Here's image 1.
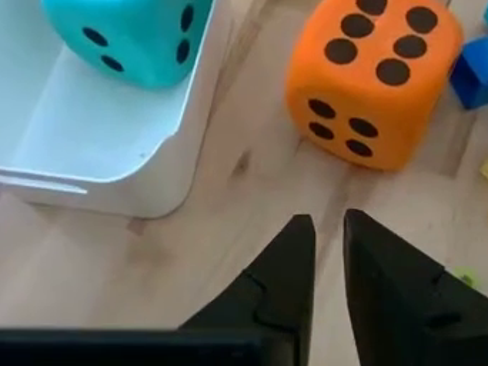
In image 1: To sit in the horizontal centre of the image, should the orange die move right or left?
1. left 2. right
1
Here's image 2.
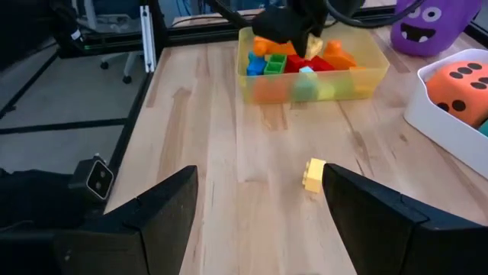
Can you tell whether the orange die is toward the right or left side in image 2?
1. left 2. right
2
